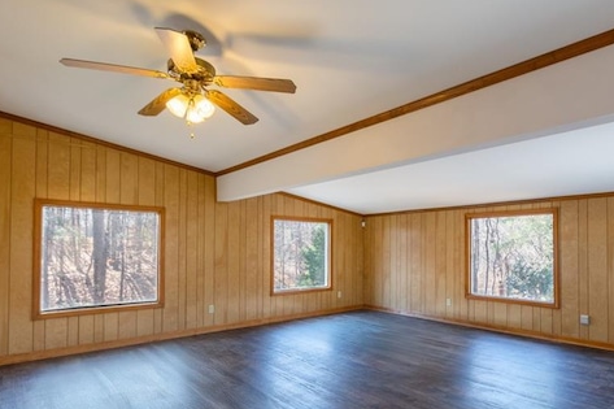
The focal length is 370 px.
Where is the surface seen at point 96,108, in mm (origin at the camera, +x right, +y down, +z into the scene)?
(-2124, -964, 4148)

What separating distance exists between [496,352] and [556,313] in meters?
1.37

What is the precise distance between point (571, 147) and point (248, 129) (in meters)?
3.24

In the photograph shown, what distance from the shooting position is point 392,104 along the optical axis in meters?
3.08

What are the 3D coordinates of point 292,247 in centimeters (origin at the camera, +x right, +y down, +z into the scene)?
(-24, 84, 713)

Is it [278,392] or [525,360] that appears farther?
[525,360]

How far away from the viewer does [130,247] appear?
214 inches

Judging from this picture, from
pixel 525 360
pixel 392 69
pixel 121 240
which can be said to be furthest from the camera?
pixel 121 240

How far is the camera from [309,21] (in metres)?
2.29

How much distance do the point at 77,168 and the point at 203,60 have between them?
11.2 ft

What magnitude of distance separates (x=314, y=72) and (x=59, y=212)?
4007 millimetres

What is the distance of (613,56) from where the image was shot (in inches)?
75.4

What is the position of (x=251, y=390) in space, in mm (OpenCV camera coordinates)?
(-512, 1752, 3420)

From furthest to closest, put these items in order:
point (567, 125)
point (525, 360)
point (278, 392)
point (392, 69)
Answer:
point (525, 360) → point (278, 392) → point (392, 69) → point (567, 125)

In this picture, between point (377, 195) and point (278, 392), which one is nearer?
point (278, 392)

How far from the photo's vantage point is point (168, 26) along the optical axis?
2.54 meters

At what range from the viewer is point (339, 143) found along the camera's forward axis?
3699 millimetres

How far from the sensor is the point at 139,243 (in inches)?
217

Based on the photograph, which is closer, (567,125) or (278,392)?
(567,125)

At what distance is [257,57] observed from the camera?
2.76m

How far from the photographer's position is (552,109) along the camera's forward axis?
7.01 ft

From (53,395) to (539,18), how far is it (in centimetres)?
471

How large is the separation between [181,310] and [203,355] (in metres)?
1.25
